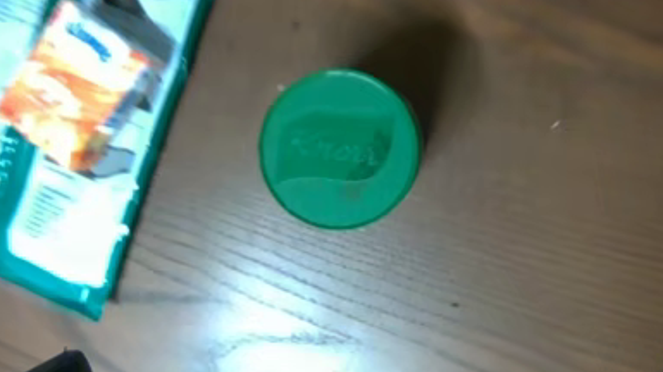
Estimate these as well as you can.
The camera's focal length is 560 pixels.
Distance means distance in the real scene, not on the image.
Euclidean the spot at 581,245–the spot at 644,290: 0.041 metres
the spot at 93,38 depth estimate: 0.287 metres
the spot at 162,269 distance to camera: 0.336 metres
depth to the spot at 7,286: 0.357 metres
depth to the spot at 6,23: 0.323 metres
